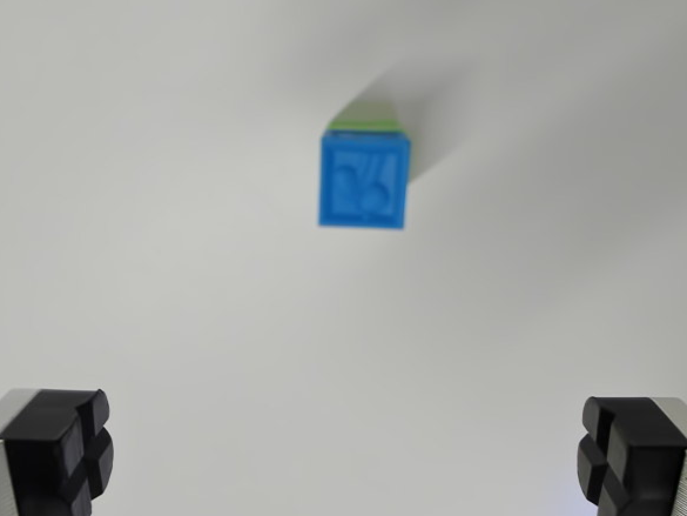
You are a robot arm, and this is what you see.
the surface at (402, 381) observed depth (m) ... 0.514
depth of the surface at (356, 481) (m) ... 0.547
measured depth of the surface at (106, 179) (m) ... 0.468
